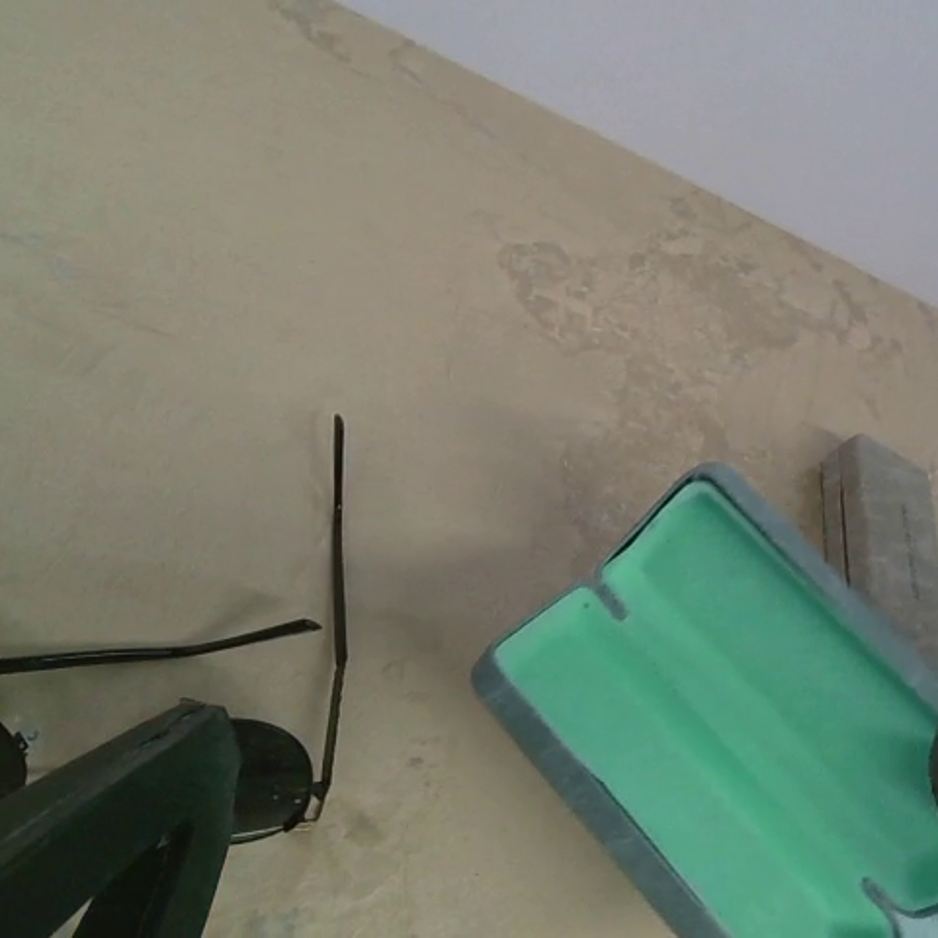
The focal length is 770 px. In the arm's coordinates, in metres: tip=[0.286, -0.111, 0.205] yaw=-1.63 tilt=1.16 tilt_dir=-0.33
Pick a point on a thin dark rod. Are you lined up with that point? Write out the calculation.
Thin dark rod: pixel (100, 655)
Spot straight below the gripper: (261, 909)
Error right in the image ≈ -0.066 m
Error up in the image ≈ 0.067 m
Image right, in the arm's axes = (cos(yaw), sin(yaw)) = (cos(-1.63), sin(-1.63)) = (-0.059, -0.998)
Image up, in the arm's axes = (-sin(yaw), cos(yaw)) = (0.998, -0.059)
Move = error right × image right + error up × image up = -0.066 × (-0.059, -0.998) + 0.067 × (0.998, -0.059) = (0.071, 0.062) m
Goal = tip + move = (0.286, -0.111) + (0.071, 0.062) = (0.357, -0.049) m
Length of the move = √(0.071² + 0.062²) = 0.094 m
Lined up (within 0.02 m)? 0.094 ≥ 0.02, so no
